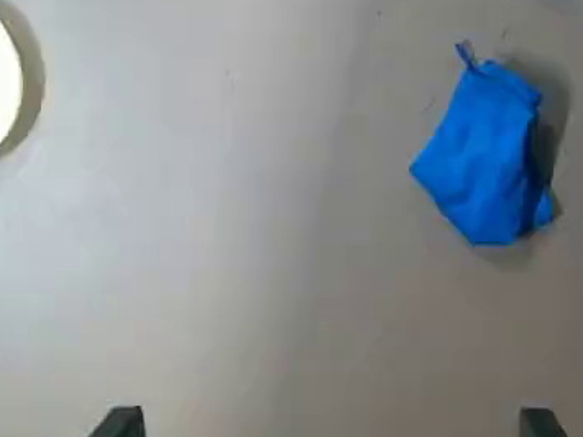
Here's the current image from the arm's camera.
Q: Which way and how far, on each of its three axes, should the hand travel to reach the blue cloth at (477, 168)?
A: Seen from the gripper's frame, the fingertips reach the blue cloth by moving 10.3 cm right, 2.6 cm up and 43.3 cm forward.
